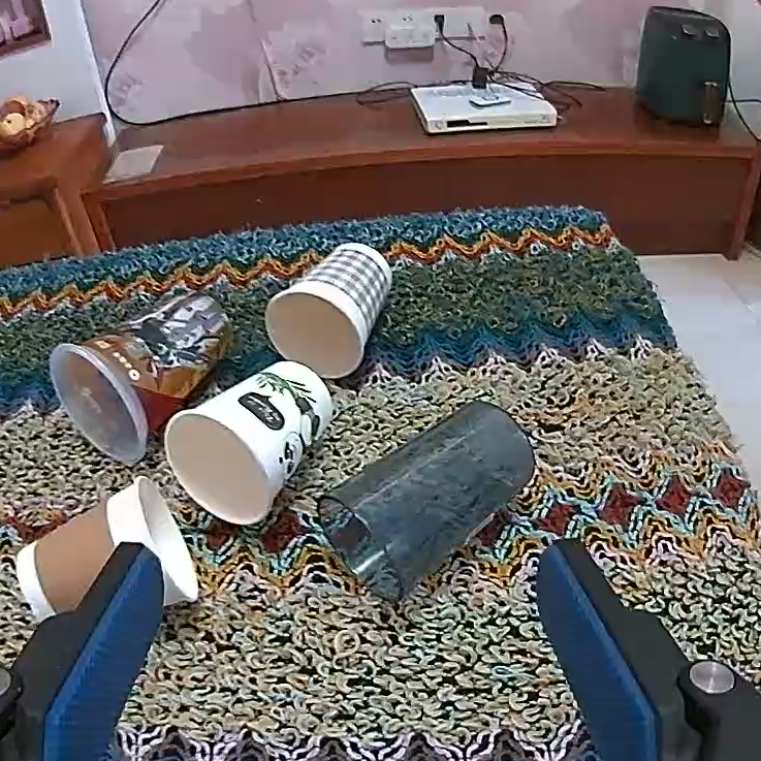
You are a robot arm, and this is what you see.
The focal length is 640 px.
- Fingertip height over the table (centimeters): 19.3
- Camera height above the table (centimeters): 31.0
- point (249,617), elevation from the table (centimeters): 0.0
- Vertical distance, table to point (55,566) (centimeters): 5.4
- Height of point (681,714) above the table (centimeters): 22.6
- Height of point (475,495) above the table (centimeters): 4.8
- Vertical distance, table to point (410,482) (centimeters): 6.1
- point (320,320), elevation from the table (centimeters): 4.7
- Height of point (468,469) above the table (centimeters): 5.5
